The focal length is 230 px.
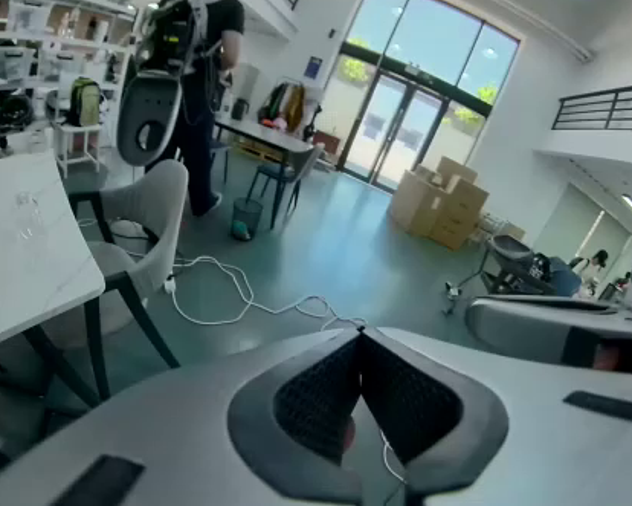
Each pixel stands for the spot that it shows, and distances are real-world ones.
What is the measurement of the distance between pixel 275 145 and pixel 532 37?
19.192 ft

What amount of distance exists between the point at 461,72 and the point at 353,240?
4.334 m

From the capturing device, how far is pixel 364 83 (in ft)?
12.738

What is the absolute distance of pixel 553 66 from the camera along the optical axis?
2269mm

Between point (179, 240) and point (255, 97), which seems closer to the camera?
point (179, 240)

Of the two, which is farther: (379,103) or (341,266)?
(379,103)

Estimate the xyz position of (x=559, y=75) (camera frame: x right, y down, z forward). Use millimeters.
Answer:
(5029, -3599, 2297)

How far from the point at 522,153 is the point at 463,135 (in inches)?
55.80

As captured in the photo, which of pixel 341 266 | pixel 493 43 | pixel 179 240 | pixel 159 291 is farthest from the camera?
pixel 493 43

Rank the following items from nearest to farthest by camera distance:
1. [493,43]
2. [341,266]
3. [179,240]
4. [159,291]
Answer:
[159,291], [179,240], [341,266], [493,43]

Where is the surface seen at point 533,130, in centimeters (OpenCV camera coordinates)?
(451.1, -244.8, 309.1)

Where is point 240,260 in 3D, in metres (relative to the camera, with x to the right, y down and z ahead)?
(-0.545, 0.061, 1.693)

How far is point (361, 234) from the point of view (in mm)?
2725

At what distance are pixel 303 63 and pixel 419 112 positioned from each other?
2649 millimetres

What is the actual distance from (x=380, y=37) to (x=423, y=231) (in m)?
4.082

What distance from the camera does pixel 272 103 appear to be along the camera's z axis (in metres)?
4.023

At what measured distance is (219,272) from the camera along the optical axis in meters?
1.532

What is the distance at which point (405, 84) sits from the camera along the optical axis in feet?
12.115

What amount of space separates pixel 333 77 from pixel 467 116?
3008 mm

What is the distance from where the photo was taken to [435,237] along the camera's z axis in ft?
11.133

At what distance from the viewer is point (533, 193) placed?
3.649 m

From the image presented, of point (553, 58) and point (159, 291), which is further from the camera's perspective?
point (553, 58)

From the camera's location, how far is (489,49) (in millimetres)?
2782
